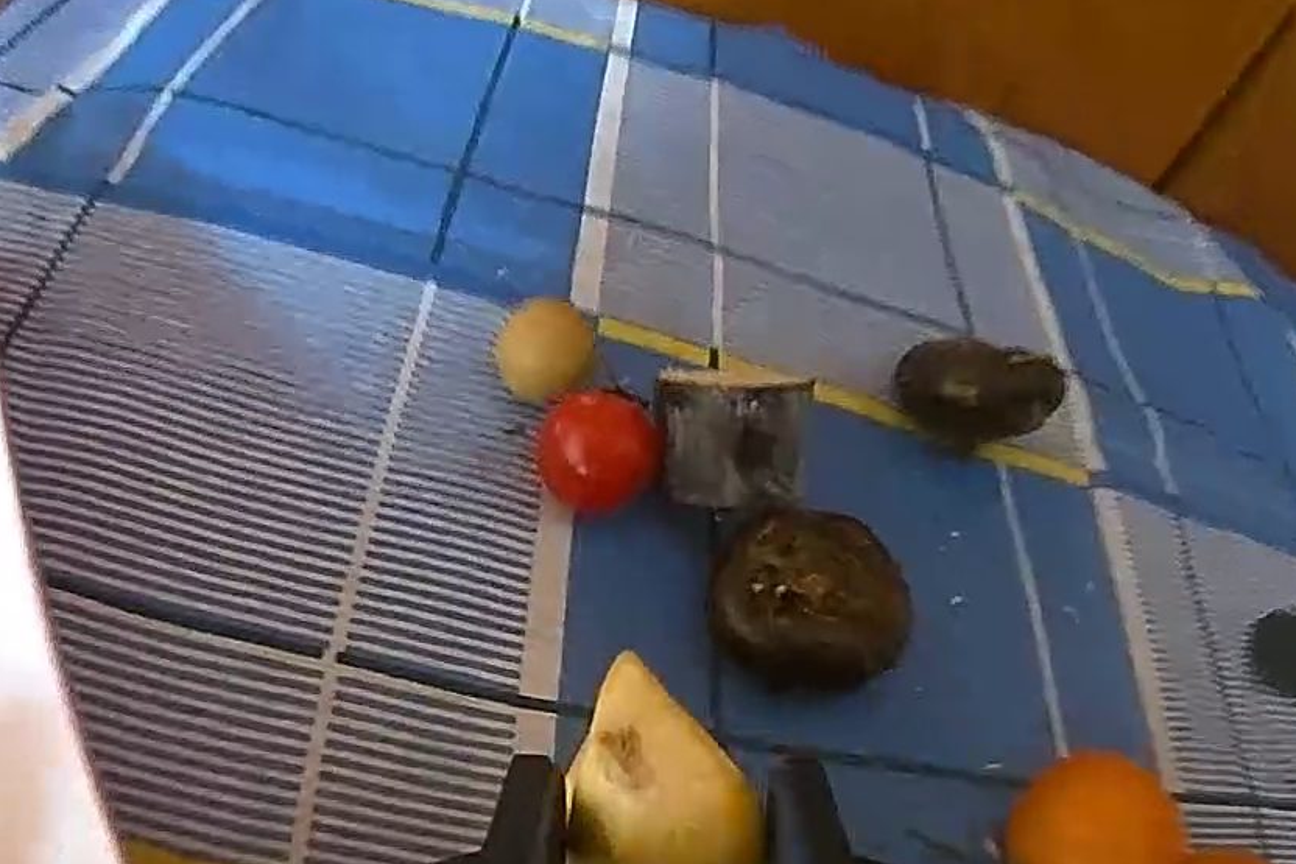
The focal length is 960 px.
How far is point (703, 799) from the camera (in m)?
0.111
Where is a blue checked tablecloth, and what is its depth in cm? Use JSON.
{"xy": [390, 196], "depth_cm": 24.5}
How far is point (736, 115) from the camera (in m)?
0.333
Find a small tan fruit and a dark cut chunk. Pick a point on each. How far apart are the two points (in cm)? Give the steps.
Small tan fruit: pixel (545, 347), depth ≈ 21.5 cm
Dark cut chunk: pixel (732, 438), depth ≈ 20.0 cm
Gap in the image plane ≈ 4.7 cm
Depth gap = 21.5 - 20.0 = 1.5 cm
Straight-line distance = sqrt(gap in the image plane^2 + depth gap^2) = sqrt(4.7^2 + 1.5^2) = 4.9 cm
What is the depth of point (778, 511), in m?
0.204
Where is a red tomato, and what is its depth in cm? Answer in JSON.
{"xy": [600, 453], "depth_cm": 20.0}
